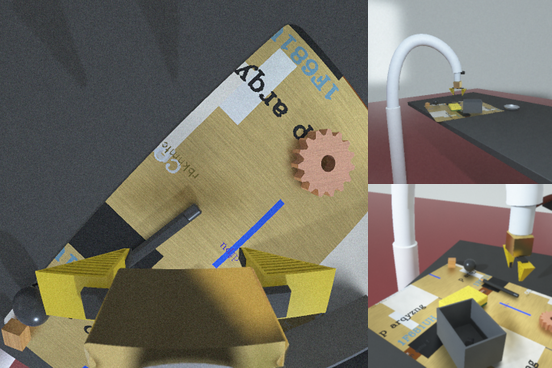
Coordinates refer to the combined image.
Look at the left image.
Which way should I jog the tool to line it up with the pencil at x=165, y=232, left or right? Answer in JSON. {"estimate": "left"}
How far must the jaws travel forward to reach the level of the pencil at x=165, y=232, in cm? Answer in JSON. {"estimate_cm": 5.7}
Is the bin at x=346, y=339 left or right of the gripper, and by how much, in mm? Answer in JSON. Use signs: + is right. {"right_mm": 152}
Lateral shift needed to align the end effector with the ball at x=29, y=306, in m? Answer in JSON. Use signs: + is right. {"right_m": -0.140}
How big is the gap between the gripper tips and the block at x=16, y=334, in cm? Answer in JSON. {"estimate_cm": 22.1}
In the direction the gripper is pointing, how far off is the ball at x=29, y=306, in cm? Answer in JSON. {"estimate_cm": 2.9}
